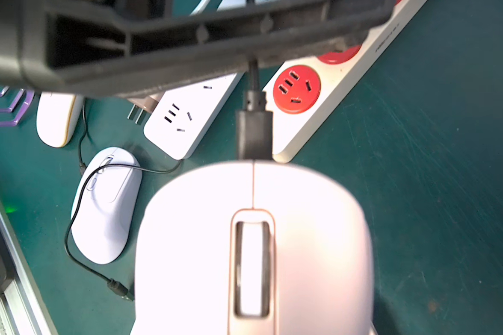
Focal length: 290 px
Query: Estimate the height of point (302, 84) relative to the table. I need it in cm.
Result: 3.5
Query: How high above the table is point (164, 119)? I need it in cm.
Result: 3.7
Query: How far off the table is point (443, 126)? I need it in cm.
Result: 0.0
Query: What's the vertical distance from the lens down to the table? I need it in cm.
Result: 23.4
